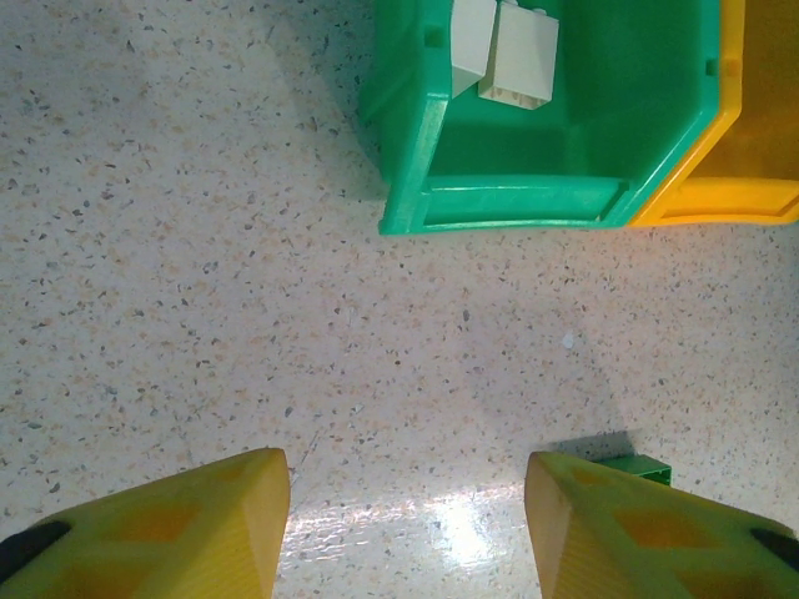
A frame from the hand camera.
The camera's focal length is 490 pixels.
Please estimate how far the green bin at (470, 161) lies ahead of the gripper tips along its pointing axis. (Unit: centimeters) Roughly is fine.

17 cm

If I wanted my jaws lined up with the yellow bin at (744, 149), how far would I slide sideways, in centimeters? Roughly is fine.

right by 20 cm

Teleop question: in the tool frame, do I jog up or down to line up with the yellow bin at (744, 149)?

up

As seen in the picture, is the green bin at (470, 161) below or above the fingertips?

above

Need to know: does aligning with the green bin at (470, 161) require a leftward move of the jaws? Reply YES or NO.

NO

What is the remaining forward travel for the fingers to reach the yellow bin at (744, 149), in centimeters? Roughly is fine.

23 cm

